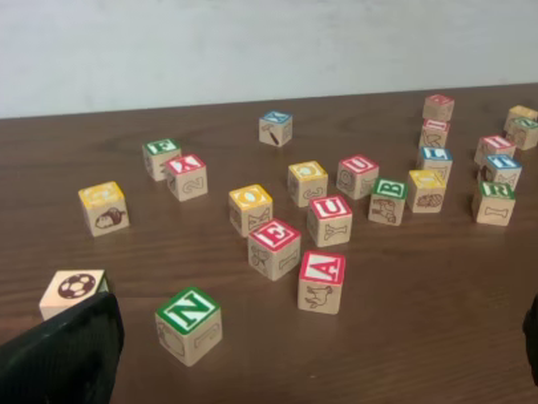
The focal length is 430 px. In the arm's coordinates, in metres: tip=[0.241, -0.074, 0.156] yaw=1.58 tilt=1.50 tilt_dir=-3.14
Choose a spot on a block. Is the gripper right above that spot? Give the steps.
Block: pixel (189, 318)
Going straight down, the gripper lands: below the image
Gap right in the image ≈ -0.068 m
Gap up in the image ≈ 0.113 m
Image right, in the arm's axes = (cos(yaw), sin(yaw)) = (cos(1.58), sin(1.58)) = (-0.009, 1.000)
Image up, in the arm's axes = (-sin(yaw), cos(yaw)) = (-1.000, -0.009)
Move = gap right × image right + gap up × image up = -0.068 × (-0.009, 1.000) + 0.113 × (-1.000, -0.009) = (-0.112, -0.069) m
Goal = tip + move = (0.241, -0.074) + (-0.112, -0.069) = (0.129, -0.143) m
Length of the move = √((-0.112)² + (-0.069)²) = 0.132 m
Lined up (within 0.02 m)? 0.132 ≥ 0.02, so no
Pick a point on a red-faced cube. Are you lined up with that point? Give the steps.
Red-faced cube: pixel (331, 213)
Going straight down, the gripper lands: below the image
Gap right in the image ≈ 0.020 m
Gap up in the image ≈ 0.226 m
Image right, in the arm's axes = (cos(yaw), sin(yaw)) = (cos(1.58), sin(1.58)) = (-0.009, 1.000)
Image up, in the arm's axes = (-sin(yaw), cos(yaw)) = (-1.000, -0.009)
Move = gap right × image right + gap up × image up = 0.020 × (-0.009, 1.000) + 0.226 × (-1.000, -0.009) = (-0.226, 0.018) m
Goal = tip + move = (0.241, -0.074) + (-0.226, 0.018) = (0.015, -0.056) m
Length of the move = √((-0.226)² + 0.018²) = 0.227 m
Lined up (within 0.02 m)? 0.227 ≥ 0.02, so no
